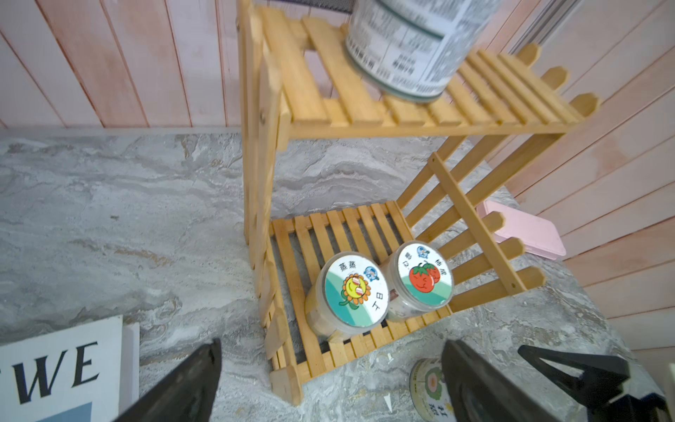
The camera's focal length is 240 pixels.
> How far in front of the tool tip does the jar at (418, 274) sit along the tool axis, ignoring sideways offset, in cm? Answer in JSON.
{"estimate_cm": 16.4}
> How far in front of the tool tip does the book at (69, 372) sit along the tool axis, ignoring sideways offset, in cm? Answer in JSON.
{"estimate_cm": 6.8}
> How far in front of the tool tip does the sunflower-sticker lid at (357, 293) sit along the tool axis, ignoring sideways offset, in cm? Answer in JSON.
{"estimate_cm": 13.1}
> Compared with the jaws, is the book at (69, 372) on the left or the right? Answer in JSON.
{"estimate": "left"}
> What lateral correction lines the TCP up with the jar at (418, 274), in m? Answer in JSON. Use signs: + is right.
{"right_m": 0.106}
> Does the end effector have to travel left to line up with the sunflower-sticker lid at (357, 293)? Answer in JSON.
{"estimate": false}
